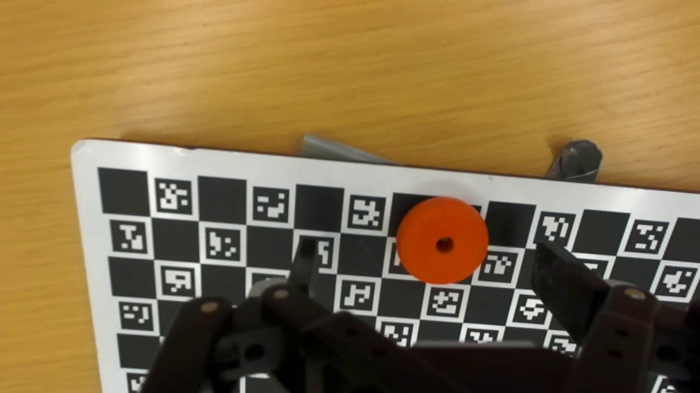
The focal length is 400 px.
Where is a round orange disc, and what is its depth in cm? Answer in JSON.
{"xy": [430, 229], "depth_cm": 15.9}
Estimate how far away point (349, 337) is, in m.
0.089
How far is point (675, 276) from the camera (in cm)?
17.6
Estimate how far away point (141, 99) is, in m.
0.174
